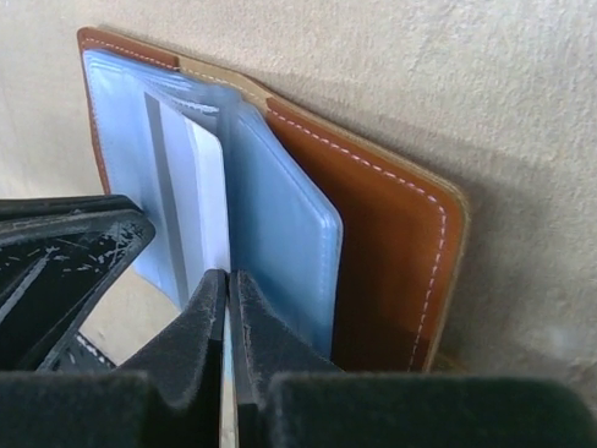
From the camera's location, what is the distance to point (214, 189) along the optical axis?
0.448ft

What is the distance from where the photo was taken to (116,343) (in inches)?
12.11

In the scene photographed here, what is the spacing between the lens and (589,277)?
10.2cm

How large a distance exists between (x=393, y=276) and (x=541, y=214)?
31mm

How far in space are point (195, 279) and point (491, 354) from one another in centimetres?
8.8

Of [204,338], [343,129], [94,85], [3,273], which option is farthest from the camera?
[94,85]

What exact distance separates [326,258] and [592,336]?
0.051 metres

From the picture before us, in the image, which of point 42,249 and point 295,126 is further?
point 42,249

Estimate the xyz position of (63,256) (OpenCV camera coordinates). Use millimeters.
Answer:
(-76, 10, 163)

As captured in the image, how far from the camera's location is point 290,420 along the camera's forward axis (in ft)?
0.108

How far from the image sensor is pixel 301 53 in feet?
0.416

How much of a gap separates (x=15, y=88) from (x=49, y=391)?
286 mm

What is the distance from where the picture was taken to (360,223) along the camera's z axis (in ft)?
0.389

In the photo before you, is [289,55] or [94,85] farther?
[94,85]

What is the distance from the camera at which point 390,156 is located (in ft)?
0.365

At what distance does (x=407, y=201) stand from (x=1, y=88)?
26.9 centimetres

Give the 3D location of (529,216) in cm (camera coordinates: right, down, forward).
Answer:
(4.3, -0.1, 10.5)

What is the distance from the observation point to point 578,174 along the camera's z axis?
96 millimetres

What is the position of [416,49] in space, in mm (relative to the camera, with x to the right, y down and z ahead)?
(23, -34, 107)

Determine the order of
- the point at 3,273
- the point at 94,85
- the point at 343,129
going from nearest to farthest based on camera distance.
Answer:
1. the point at 343,129
2. the point at 3,273
3. the point at 94,85

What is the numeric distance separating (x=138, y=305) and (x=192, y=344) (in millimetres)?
182

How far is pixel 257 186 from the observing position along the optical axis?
13.1 centimetres

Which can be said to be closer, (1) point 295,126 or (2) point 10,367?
(1) point 295,126
